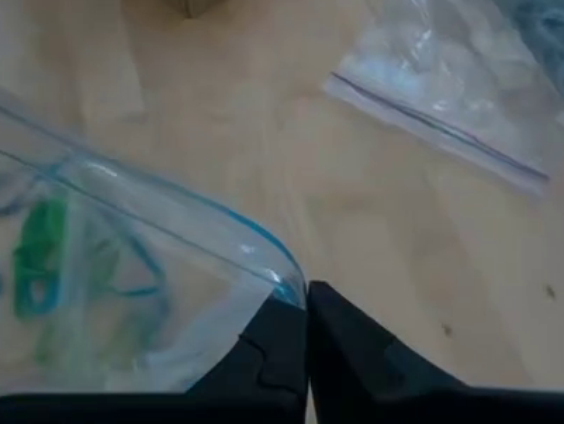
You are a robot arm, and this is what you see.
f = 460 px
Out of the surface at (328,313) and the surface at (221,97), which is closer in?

surface at (328,313)

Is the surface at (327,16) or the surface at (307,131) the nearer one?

surface at (307,131)

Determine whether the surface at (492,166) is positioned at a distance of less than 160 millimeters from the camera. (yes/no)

no

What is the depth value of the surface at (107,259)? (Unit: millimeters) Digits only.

274

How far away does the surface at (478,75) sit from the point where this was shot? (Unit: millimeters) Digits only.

350

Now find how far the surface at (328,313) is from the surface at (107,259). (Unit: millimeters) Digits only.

223

